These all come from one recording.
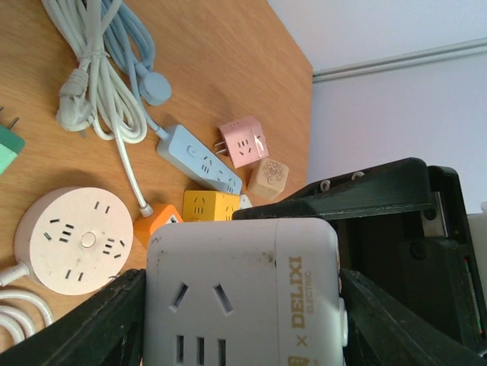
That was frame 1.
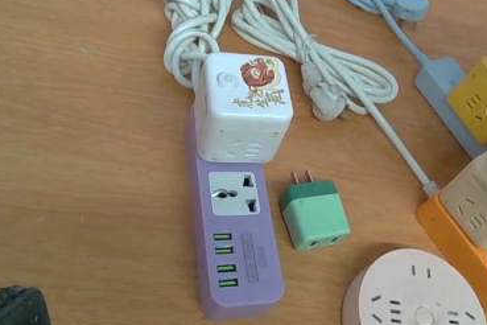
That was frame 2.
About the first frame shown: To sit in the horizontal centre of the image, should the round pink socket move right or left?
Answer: right
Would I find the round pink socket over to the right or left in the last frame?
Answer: right
